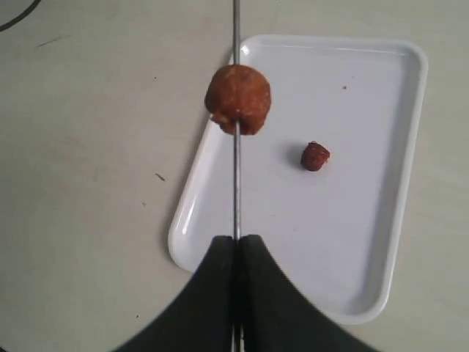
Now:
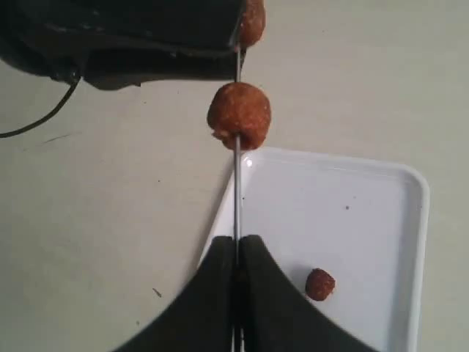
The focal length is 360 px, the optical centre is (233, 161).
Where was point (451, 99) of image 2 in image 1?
out of view
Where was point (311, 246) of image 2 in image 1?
[308, 126]
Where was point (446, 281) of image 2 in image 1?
[438, 148]
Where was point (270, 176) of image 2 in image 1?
[267, 63]
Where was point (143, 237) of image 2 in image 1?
[144, 129]
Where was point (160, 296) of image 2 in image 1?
[164, 180]
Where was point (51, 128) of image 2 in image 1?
[41, 31]
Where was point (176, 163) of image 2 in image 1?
[171, 58]
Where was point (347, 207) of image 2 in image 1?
[344, 87]
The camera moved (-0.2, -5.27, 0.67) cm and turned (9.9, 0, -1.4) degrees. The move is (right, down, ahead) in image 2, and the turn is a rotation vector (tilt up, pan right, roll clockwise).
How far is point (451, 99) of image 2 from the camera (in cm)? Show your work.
Match in image 1: out of view, so can't triangulate
Depth: about 38.7 cm
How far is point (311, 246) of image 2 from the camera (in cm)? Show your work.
Match in image 1: (308, 126)
Lens distortion: small
Without the rotation = (308, 126) rotated by (-9.9, 0, 1.4) degrees = (308, 190)
Parallax in y = 190 - 246 = -56 px
Pixels from centre = 190 - 161 = 29 px
Depth = (focal length * move down - pixels from centre * move ahead) / parallax = (360 * (-5.27) - 29 * 0.67) / (-56) = (-1897.2 - 19.43) / (-56) = -1916.63 / (-56) = 34.2 cm
